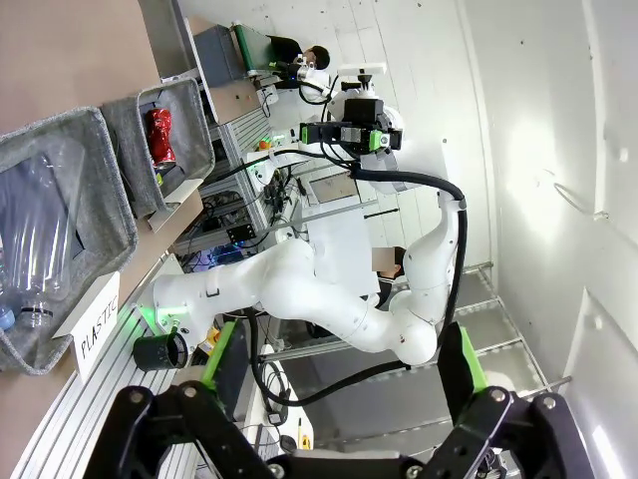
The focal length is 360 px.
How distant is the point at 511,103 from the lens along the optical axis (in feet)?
8.855

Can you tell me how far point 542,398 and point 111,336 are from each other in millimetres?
772

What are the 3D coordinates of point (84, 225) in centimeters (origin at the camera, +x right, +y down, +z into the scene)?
(-34.7, -2.9, 45.6)

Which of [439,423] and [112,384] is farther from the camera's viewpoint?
[439,423]

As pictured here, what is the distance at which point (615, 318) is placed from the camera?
5.908ft

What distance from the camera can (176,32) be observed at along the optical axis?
9.332ft

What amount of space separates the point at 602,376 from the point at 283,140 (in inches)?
113.97

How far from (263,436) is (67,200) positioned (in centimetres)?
83.6

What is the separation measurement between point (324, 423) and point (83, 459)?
2.746m

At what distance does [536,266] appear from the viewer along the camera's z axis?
9.408 feet

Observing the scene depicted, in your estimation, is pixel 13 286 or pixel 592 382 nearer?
pixel 13 286

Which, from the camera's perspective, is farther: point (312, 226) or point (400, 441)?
point (400, 441)

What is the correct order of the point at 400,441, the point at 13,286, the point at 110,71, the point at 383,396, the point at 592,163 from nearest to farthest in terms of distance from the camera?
the point at 13,286 < the point at 110,71 < the point at 592,163 < the point at 400,441 < the point at 383,396

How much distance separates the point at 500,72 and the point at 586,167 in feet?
4.234

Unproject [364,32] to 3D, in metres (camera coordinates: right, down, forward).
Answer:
(0.431, -2.014, 3.006)

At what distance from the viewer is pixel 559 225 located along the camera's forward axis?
94.58 inches

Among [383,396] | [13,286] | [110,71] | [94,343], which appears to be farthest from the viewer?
[383,396]

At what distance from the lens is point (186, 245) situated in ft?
6.640

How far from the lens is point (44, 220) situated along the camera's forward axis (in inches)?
15.46

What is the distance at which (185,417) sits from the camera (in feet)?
0.289

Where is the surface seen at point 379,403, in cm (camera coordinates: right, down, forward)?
(53.1, 139.4, 294.2)

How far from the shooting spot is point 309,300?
0.741 metres

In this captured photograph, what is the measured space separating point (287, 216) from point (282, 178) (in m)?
0.244
